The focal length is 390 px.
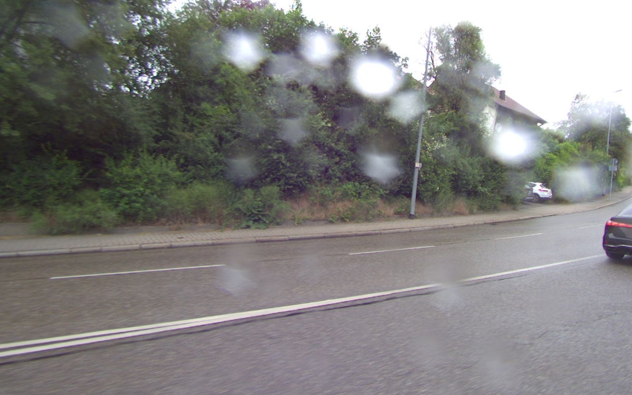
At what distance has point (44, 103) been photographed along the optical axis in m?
9.90

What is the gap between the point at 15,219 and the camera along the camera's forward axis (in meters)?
10.9

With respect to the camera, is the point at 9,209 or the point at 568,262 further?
the point at 9,209

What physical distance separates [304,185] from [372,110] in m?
4.56

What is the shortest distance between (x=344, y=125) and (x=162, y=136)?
8.50 meters

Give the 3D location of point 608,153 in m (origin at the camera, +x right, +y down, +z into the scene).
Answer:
(30.39, -4.42, 40.70)

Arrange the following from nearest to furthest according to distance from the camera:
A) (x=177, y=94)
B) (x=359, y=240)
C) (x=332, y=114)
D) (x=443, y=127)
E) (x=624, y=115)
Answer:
(x=359, y=240), (x=177, y=94), (x=443, y=127), (x=332, y=114), (x=624, y=115)

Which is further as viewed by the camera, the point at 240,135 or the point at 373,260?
the point at 240,135

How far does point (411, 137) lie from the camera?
17.3m

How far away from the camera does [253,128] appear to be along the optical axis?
45.3ft

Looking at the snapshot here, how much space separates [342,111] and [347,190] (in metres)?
7.57

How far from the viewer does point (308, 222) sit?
563 inches

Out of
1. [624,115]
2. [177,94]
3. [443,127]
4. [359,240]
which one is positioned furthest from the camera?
[624,115]

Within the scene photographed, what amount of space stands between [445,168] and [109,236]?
1498 centimetres

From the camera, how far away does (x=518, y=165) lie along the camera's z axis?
74.5ft

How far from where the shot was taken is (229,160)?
14501 mm

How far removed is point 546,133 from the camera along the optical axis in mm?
35541

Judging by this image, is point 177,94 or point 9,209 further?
point 177,94

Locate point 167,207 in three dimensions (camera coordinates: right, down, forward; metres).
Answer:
(-4.67, 0.31, 12.44)

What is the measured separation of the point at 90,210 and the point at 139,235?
1780 mm

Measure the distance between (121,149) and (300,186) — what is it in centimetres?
649

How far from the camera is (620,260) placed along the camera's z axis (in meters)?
7.89

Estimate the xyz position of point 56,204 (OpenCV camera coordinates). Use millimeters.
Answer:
(-7260, 196, 11111)
